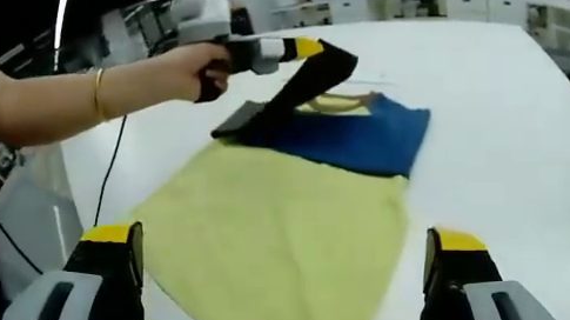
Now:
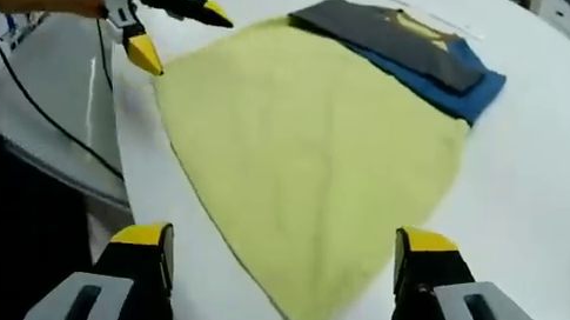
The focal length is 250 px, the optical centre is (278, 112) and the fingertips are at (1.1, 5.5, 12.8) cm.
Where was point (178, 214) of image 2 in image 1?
out of view
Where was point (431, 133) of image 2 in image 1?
[373, 201]
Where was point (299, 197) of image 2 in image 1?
[278, 298]
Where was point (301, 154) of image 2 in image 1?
[267, 263]
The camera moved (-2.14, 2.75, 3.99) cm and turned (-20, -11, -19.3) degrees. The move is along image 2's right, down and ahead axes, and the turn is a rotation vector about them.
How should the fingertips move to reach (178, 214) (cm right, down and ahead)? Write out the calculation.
Same point in image 1: out of view, so can't triangulate
Estimated depth ≈ 18.0 cm
Right of the camera ≈ -8.2 cm
Down from the camera ≈ 8.3 cm
From the fingertips = (right, down, depth) − fingertips = (-8.2, 8.3, 18.0) − (1.1, 5.5, 12.8) = (-9.3, 2.8, 5.2) cm
Between the fingers? no
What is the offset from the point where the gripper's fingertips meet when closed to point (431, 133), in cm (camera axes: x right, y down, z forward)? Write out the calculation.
Same point in image 1: (373, 201)
Lens distortion: too large to triangulate
Estimated depth ≈ 20.6 cm
Right of the camera ≈ 14.7 cm
Down from the camera ≈ 2.0 cm
From the fingertips = (right, down, depth) − fingertips = (14.7, 2.0, 20.6) − (1.1, 5.5, 12.8) = (13.6, -3.5, 7.8) cm
Between the fingers? no
